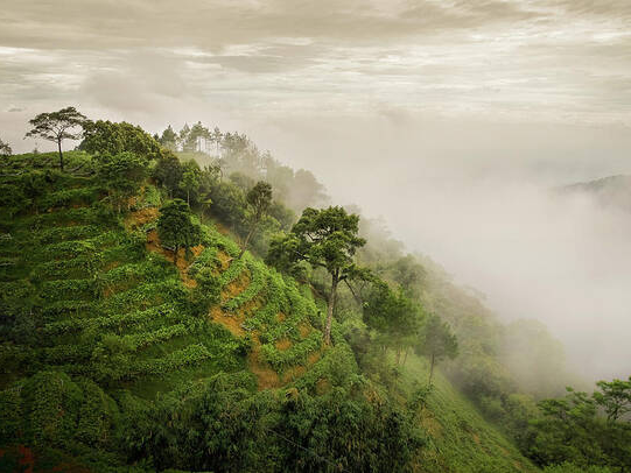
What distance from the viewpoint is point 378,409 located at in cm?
1935

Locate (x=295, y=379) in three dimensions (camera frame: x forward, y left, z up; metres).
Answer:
(28.95, 1.67, -12.43)

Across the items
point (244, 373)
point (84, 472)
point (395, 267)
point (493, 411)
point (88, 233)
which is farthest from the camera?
point (395, 267)

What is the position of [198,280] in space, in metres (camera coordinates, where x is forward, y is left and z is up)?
(29.48, 10.14, -3.85)

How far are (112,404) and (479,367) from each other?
58604 millimetres

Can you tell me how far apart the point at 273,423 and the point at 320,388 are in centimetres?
998

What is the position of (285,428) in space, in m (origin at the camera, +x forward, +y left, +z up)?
(17.83, 1.59, -10.26)

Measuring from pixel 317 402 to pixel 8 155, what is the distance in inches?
2575

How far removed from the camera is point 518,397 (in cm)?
5159

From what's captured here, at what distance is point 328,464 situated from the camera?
16.6 meters

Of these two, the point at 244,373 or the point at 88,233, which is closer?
the point at 244,373

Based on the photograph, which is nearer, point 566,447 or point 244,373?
point 244,373

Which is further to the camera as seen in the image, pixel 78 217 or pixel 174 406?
pixel 78 217

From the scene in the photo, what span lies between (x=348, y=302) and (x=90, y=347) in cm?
3914

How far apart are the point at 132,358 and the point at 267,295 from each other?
14.6m

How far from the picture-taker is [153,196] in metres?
41.5

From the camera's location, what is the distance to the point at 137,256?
31306 mm

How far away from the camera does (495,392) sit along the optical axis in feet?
183

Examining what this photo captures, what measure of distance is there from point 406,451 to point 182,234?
81.4 ft

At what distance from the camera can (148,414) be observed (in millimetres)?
16206

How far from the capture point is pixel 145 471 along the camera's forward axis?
14258 mm

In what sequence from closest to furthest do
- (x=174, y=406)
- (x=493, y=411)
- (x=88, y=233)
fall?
1. (x=174, y=406)
2. (x=88, y=233)
3. (x=493, y=411)

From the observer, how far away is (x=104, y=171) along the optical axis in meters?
35.1
